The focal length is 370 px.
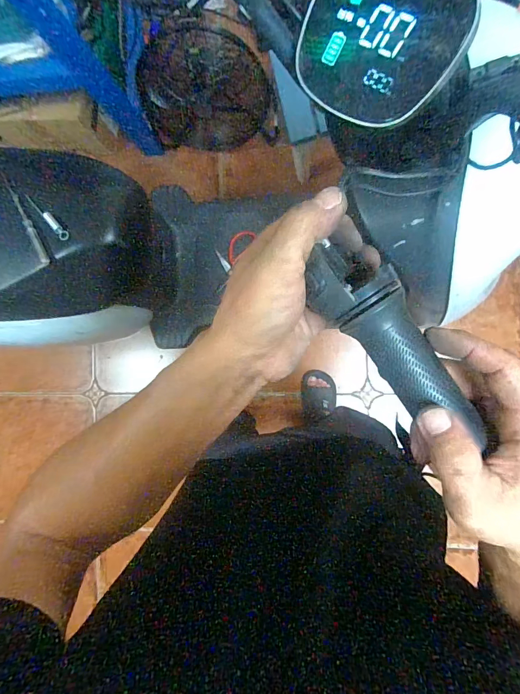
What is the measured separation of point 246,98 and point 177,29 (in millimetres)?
250

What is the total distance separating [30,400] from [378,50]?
149.5 cm

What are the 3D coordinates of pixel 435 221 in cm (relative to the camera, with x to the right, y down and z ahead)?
(18.7, -13.3, 39.9)

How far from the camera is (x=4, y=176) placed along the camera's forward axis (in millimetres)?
623

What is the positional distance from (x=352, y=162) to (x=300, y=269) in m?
0.276

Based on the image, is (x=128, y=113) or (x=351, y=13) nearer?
(x=351, y=13)

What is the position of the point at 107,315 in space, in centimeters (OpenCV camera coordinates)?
(-34.0, -7.1, 83.6)

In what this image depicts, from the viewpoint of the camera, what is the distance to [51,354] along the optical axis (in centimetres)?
144.4

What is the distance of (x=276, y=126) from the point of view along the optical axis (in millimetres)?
1164

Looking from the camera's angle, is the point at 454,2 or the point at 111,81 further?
the point at 111,81

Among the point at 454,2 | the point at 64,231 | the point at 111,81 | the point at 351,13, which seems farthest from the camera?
the point at 111,81

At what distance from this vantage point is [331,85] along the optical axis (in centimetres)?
34.3

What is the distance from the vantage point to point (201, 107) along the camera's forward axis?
46.35 inches

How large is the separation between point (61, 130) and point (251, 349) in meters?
1.393

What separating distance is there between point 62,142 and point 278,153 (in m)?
0.722

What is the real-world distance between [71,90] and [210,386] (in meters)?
1.317

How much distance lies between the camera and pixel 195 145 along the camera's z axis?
1279mm

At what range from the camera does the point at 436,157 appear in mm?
370

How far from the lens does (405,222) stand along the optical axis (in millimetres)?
418

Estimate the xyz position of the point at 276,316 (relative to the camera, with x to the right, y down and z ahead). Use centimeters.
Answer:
(0.9, -1.7, 20.7)

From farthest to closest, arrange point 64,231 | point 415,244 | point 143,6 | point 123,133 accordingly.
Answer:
point 123,133 → point 143,6 → point 64,231 → point 415,244

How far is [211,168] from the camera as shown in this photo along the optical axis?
4.377 feet

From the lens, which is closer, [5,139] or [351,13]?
[351,13]
